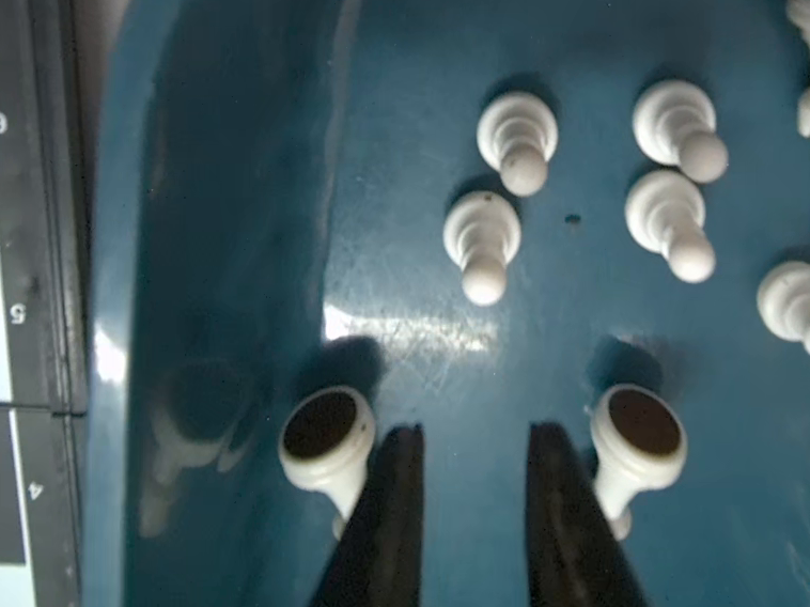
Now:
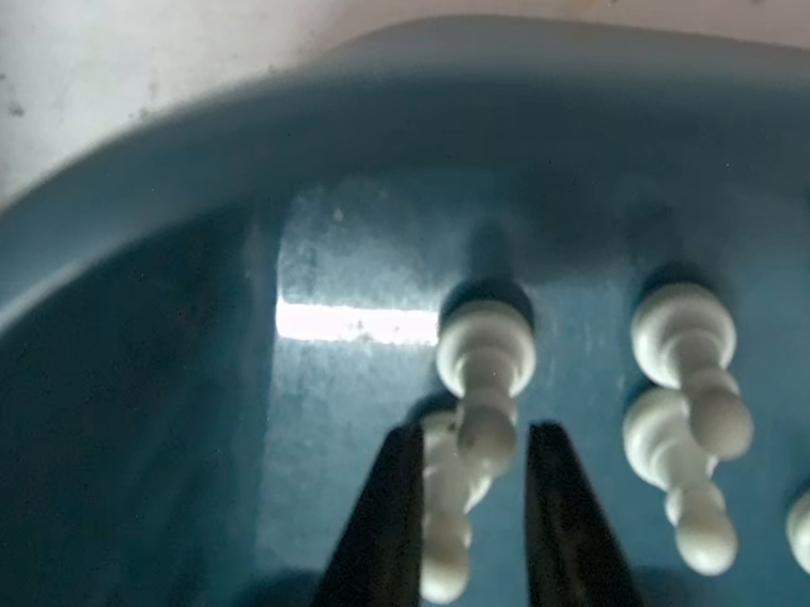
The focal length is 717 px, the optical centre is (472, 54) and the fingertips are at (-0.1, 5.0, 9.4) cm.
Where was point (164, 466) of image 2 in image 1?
[260, 202]
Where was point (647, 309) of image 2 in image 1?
[645, 97]
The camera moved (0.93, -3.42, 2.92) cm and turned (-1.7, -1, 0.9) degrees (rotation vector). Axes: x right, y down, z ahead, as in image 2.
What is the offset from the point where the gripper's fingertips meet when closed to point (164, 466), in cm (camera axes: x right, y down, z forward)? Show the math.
Same point in image 1: (260, 202)
Lens distortion: small
Corrected for the turn = (260, 202) rotated by (1.7, 1, -0.9) degrees = (277, 182)
Shift in y = 182 − 466 = -284 px
Pixels from centre = 182 − 54 = 128 px
Depth = (focal length × move down − pixels from centre × move ahead) / shift = (717 × (-3.42) − 128 × 2.92) / (-284) = (-2452.14 − 373.76) / (-284) = -2825.9 / (-284) = 10.0 cm
Right of the camera ≈ -4.3 cm
Down from the camera ≈ 5.3 cm
From the fingertips = (right, down, depth) − fingertips = (-4.3, 5.3, 10.0) − (-0.1, 5.0, 9.4) = (-4.2, 0.3, 0.6) cm
Between the fingers? maybe
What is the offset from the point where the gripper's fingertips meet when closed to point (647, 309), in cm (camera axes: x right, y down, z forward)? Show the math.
Same point in image 1: (645, 97)
Lens distortion: small
Corrected for the turn = (645, 97) rotated by (1.7, 1, -0.9) degrees = (659, 73)
Shift in y = 73 − 309 = -236 px
Pixels from centre = 73 − 54 = 19 px
Depth = (focal length × move down − pixels from centre × move ahead) / shift = (717 × (-3.42) − 19 × 2.92) / (-236) = (-2452.14 − 55.48) / (-236) = -2507.62 / (-236) = 10.6 cm
Right of the camera ≈ 2.6 cm
Down from the camera ≈ 3.5 cm
From the fingertips = (right, down, depth) − fingertips = (2.6, 3.5, 10.6) − (-0.1, 5.0, 9.4) = (2.7, -1.5, 1.2) cm
Between the fingers? no
